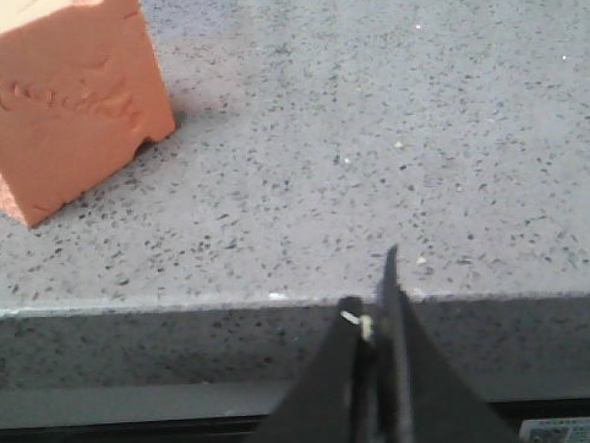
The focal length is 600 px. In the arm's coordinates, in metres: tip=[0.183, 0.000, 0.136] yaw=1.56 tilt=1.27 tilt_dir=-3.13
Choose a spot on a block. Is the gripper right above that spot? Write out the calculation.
Block: at (71, 97)
Spot straight below the gripper: (388, 428)
Error right in the image ≈ -0.093 m
Error up in the image ≈ 0.091 m
Image right, in the arm's axes = (cos(yaw), sin(yaw)) = (cos(1.56), sin(1.56)) = (0.011, 1.000)
Image up, in the arm's axes = (-sin(yaw), cos(yaw)) = (-1.000, 0.011)
Move = error right × image right + error up × image up = -0.093 × (0.011, 1.000) + 0.091 × (-1.000, 0.011) = (-0.092, -0.092) m
Goal = tip + move = (0.183, 0.000) + (-0.092, -0.092) = (0.091, -0.092) m
Distance to move = √((-0.092)² + (-0.092)²) = 0.130 m
Lined up (within 0.02 m)? 0.130 ≥ 0.02, so no
